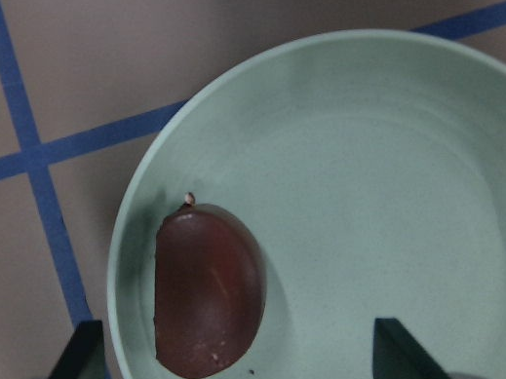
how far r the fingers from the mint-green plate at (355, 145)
It measures 0.092 meters.

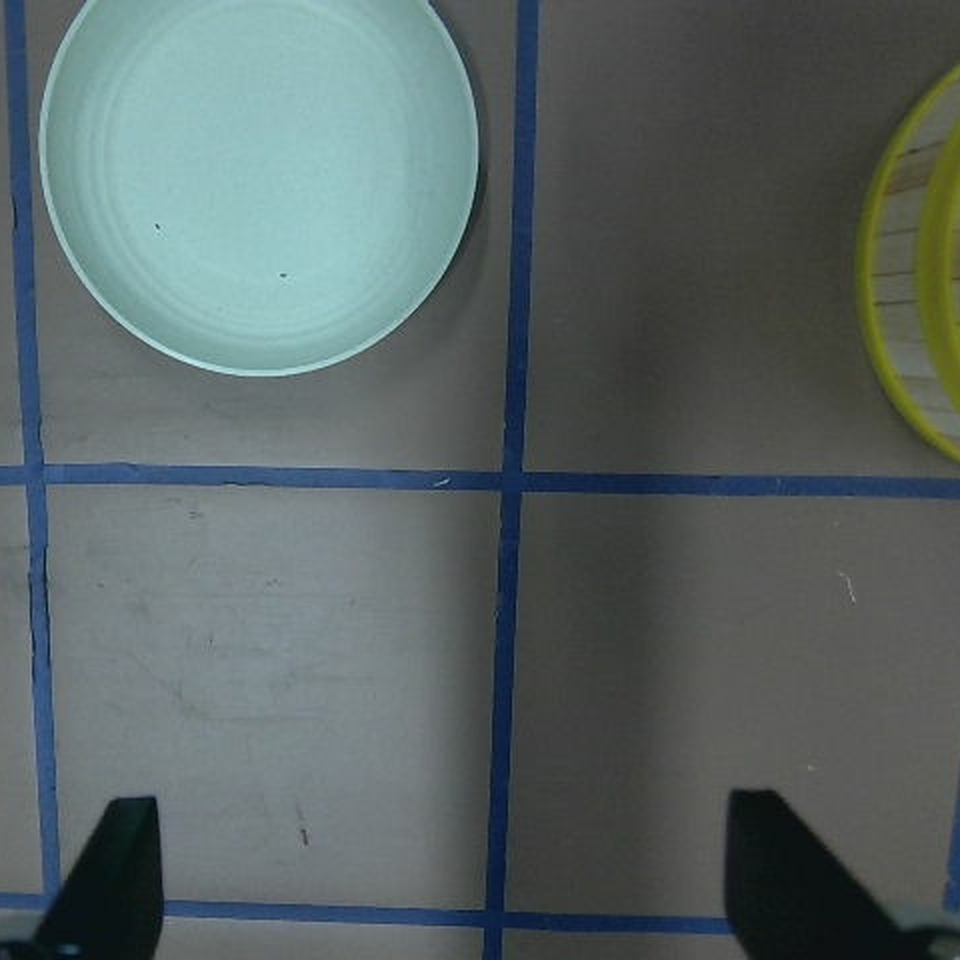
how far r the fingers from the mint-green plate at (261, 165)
It measures 0.353 meters.

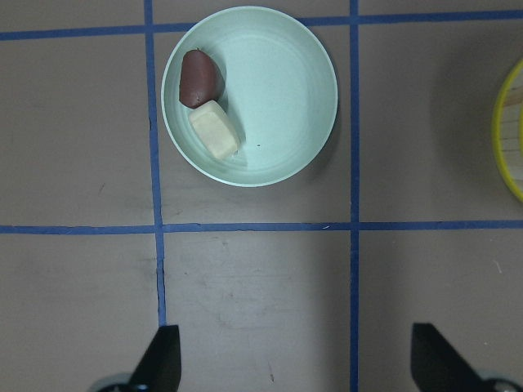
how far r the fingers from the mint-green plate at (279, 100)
It measures 0.333 meters.

